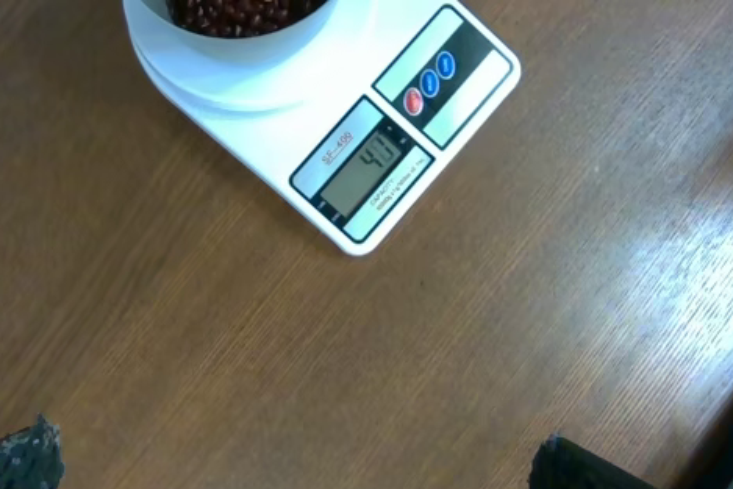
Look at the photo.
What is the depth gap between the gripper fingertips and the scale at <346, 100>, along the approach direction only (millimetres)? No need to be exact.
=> about 234 mm
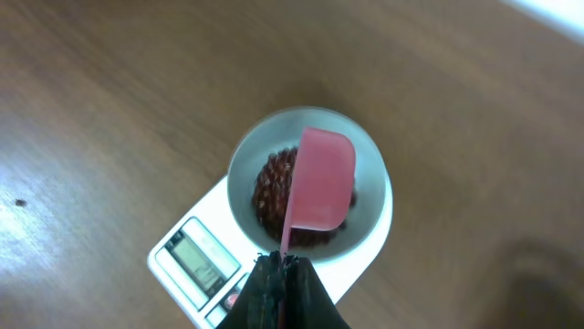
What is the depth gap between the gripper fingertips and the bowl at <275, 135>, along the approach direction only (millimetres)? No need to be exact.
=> about 170 mm
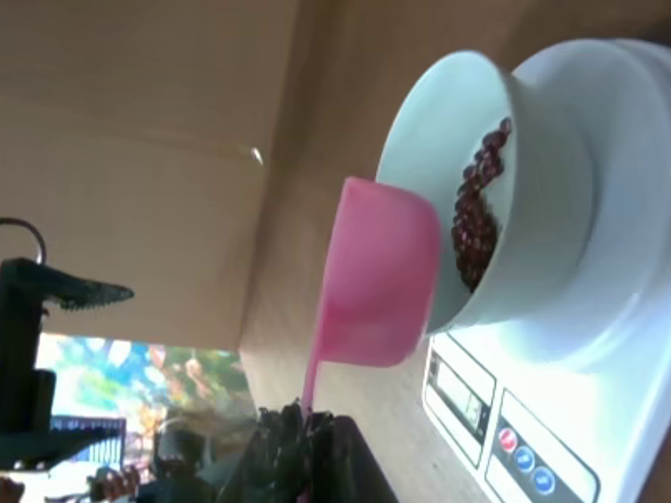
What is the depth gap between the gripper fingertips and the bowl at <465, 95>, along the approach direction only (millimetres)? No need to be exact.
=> about 183 mm
